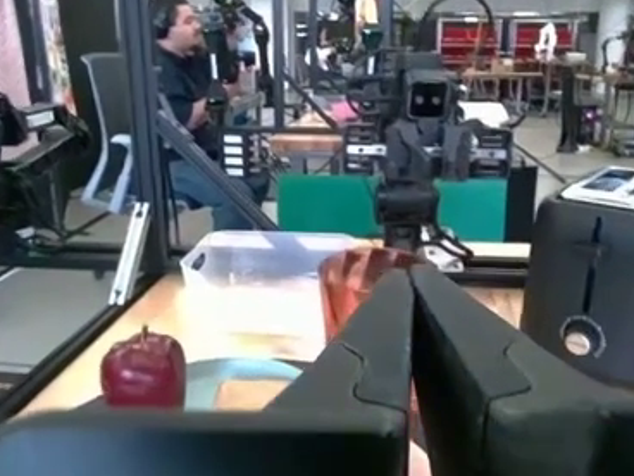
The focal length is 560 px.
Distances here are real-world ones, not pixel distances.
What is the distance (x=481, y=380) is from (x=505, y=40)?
5506 millimetres

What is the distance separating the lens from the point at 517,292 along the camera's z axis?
2.494ft

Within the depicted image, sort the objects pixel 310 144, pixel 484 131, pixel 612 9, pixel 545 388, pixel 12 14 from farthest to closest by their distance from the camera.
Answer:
1. pixel 612 9
2. pixel 12 14
3. pixel 310 144
4. pixel 484 131
5. pixel 545 388

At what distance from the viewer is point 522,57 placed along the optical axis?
4.975m

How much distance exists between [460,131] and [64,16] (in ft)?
11.967

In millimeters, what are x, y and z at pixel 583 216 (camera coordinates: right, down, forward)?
(253, -21, 517)

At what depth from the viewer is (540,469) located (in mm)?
48

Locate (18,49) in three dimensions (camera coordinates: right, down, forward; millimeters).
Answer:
(-1735, -1101, 3260)

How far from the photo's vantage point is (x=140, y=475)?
37mm

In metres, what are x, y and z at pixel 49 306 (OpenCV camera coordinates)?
(-1.322, 0.333, 2.839)

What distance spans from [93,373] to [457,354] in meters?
0.599

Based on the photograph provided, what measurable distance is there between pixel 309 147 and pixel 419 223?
142.2 centimetres

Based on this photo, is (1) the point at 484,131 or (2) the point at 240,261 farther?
(2) the point at 240,261

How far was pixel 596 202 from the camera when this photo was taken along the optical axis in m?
0.519

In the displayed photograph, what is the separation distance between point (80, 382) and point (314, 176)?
4.814ft

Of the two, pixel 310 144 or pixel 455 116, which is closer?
pixel 455 116

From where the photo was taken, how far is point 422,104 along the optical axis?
1.967 ft

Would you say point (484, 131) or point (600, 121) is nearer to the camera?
point (484, 131)

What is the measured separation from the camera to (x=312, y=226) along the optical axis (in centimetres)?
204.1

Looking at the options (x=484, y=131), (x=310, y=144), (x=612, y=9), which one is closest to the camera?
(x=484, y=131)

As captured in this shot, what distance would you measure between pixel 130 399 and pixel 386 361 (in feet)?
1.438

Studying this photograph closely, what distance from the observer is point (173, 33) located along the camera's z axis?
2.251m

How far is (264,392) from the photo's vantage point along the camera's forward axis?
0.533 metres
